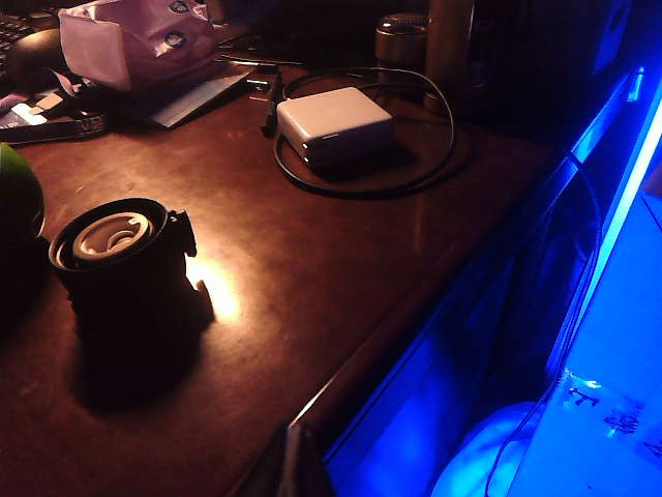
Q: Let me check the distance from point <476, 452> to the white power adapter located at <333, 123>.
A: 64 centimetres
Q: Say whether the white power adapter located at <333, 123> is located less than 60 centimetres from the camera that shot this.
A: Yes
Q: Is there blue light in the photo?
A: Yes, blue light shines on the right side.
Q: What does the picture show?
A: A dimly lit brown desk holds a dark cylindrical object, a pale boxy adapter with a cable and some clutter, with bright blue light shining to the right.
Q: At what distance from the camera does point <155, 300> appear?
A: 25 centimetres
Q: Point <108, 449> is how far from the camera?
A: 20 centimetres
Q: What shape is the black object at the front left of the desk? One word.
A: Cylindrical
